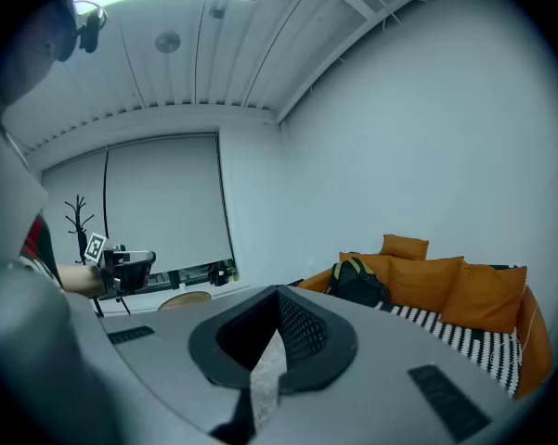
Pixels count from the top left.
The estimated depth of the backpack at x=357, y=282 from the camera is 0.90 m.
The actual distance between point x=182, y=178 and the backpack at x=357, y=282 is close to 2.07 m.
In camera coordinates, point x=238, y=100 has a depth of 1.46 m.
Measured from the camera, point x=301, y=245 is 2.02 m away.
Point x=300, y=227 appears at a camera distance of 1.97 m.
